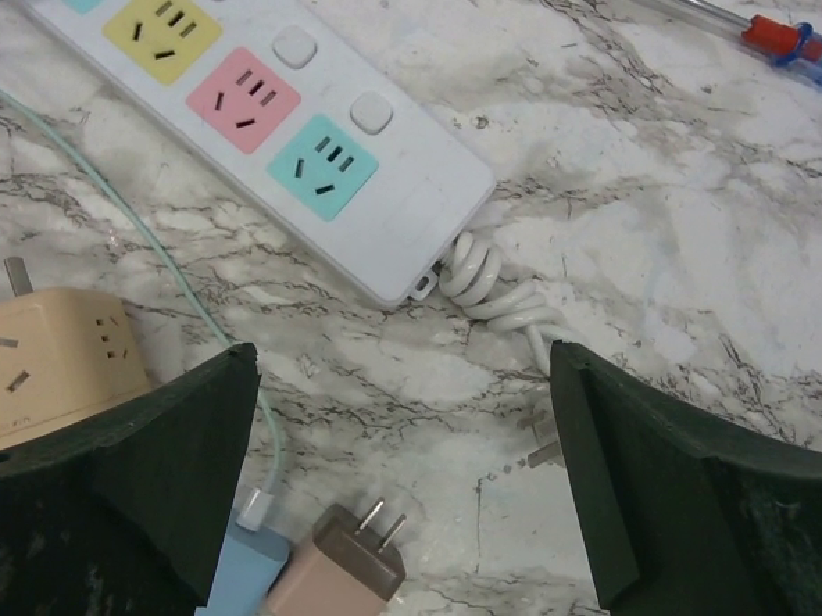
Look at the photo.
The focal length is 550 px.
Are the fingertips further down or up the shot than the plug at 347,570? up
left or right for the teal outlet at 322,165 left
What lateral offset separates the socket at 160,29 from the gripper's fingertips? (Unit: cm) left: 10.1
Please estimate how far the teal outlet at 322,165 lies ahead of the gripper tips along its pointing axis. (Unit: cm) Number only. 10.2
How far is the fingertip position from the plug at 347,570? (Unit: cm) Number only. 12.2
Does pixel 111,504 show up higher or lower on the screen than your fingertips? lower
